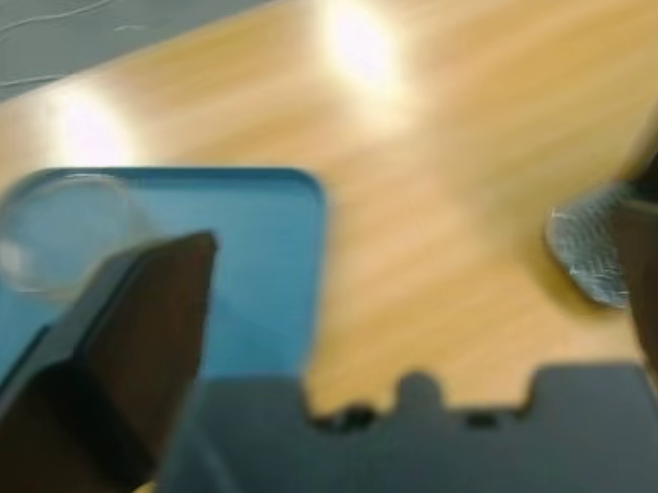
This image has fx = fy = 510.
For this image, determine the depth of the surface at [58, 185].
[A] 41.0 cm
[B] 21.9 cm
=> A
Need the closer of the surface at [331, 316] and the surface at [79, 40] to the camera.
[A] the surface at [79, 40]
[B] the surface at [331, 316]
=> B
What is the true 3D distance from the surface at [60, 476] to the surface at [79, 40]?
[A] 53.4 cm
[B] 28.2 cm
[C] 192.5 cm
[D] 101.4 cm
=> C
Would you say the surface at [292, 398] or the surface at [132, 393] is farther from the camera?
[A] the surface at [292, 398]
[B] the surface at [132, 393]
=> B
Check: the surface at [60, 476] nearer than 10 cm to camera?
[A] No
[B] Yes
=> B
